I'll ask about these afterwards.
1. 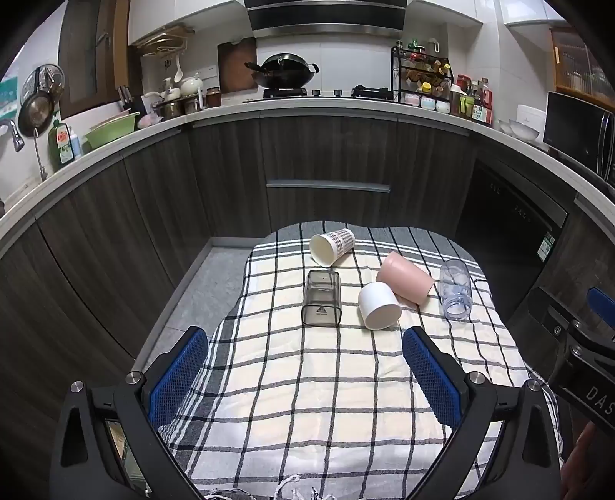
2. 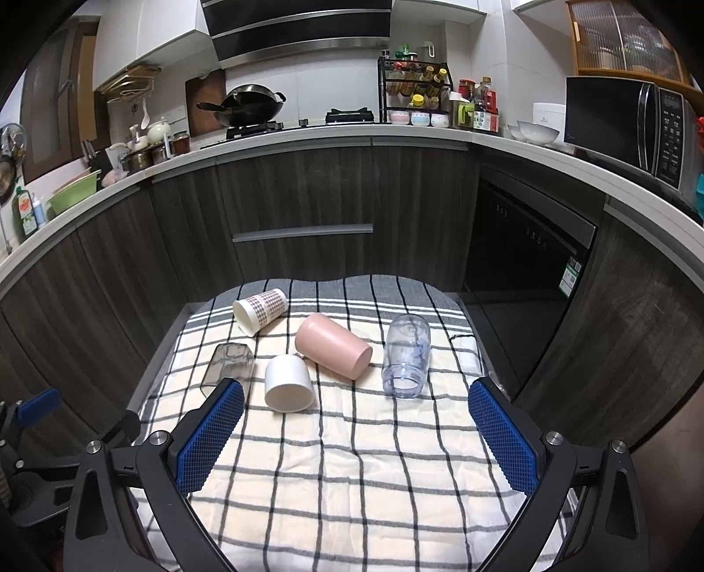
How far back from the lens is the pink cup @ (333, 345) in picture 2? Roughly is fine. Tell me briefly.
39 cm or so.
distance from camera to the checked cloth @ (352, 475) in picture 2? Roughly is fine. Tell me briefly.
Roughly 29 cm from the viewpoint.
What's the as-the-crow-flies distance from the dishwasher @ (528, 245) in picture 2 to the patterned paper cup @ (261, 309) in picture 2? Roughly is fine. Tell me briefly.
Roughly 68 cm.
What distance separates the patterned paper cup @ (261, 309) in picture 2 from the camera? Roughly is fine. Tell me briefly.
Roughly 48 cm.
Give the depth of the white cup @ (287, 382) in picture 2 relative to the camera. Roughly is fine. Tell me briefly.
33 cm from the camera.
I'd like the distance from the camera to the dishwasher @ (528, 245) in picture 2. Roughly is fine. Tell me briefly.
Approximately 62 cm.
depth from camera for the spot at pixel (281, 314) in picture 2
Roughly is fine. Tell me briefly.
Roughly 53 cm from the viewpoint.
